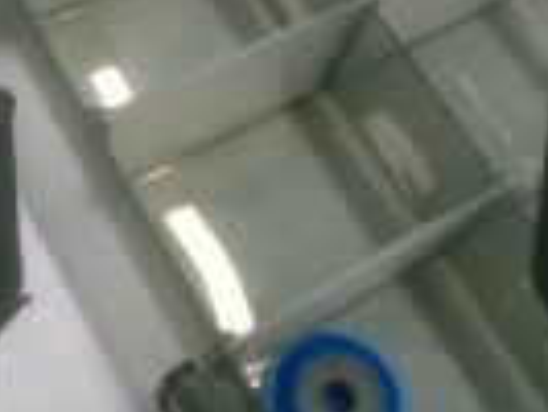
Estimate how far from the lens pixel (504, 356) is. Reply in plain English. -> The distance between the camera and pixel (504, 356) comes out to 21.0 cm.
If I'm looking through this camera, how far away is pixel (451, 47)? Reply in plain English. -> The estimated depth of pixel (451, 47) from the camera is 23.7 cm.
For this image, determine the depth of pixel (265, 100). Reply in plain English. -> The distance between the camera and pixel (265, 100) comes out to 20.9 cm.
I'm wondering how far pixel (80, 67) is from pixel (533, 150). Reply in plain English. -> A straight line from pixel (533, 150) to pixel (80, 67) would be 11.5 cm long.
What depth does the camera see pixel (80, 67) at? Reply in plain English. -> Seen from the camera, pixel (80, 67) lies at a depth of 21.3 cm.
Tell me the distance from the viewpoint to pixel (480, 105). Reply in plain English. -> Pixel (480, 105) is at a depth of 23.3 cm.
